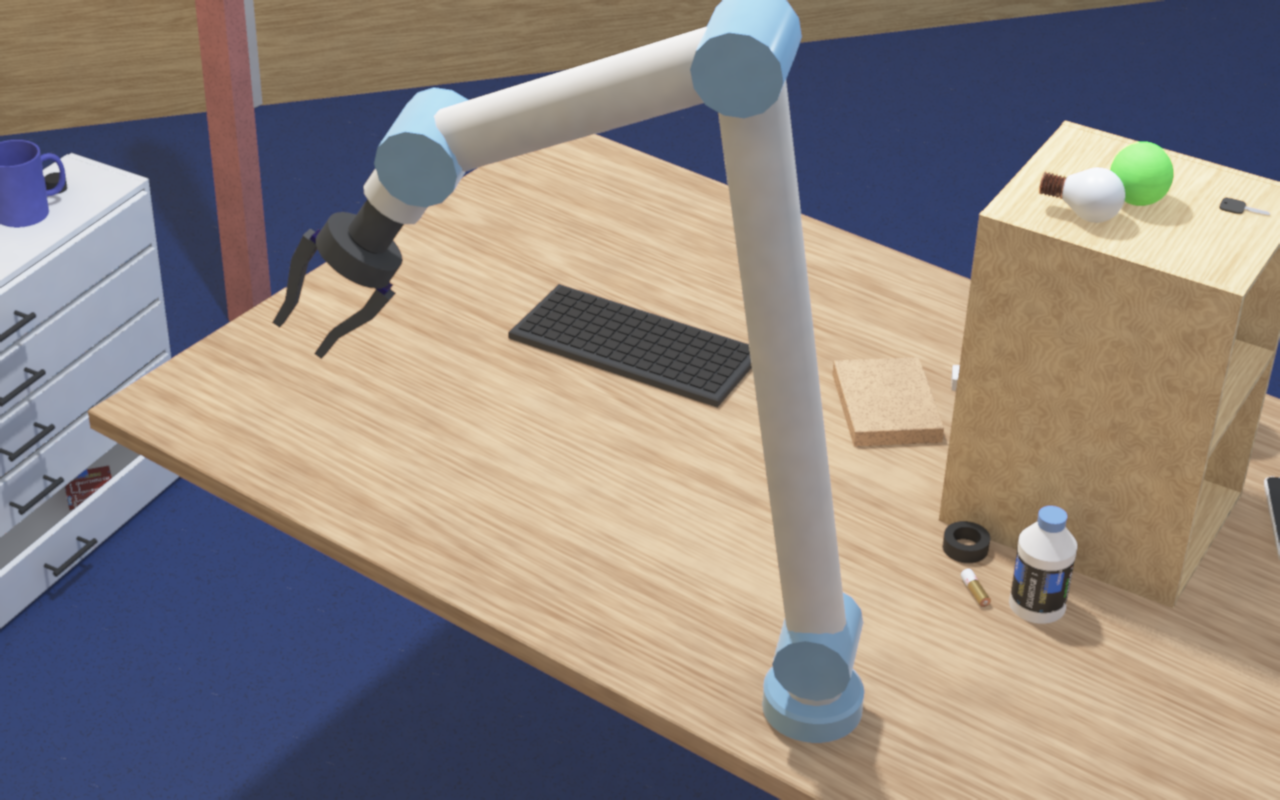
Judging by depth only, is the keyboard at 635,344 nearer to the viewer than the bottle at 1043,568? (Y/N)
N
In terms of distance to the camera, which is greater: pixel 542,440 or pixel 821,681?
pixel 542,440
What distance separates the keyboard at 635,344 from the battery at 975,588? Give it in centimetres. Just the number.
59
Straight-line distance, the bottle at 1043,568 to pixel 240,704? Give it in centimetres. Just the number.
161
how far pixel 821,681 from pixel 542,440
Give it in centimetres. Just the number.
59
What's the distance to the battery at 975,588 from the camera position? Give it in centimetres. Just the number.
243
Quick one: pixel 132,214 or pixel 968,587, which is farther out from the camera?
pixel 132,214
